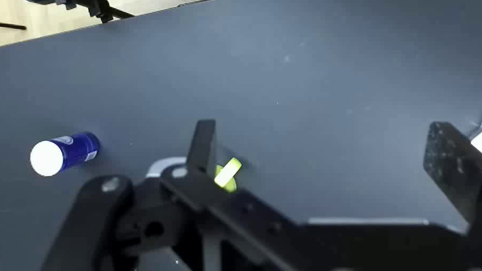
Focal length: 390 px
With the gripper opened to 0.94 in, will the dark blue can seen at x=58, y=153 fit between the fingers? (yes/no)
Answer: No.
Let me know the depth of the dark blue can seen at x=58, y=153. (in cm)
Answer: 58.1 cm.
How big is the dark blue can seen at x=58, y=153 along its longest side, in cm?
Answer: 11.0 cm.
